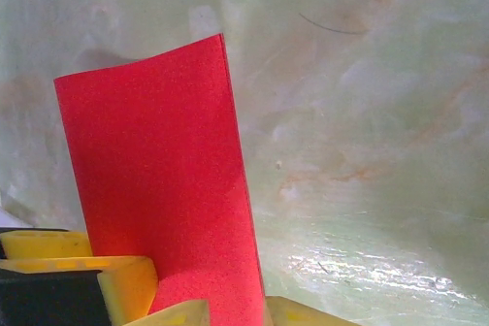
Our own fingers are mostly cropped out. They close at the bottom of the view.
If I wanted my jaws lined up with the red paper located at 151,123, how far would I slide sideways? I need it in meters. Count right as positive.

-0.03

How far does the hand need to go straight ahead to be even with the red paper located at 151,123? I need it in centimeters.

8

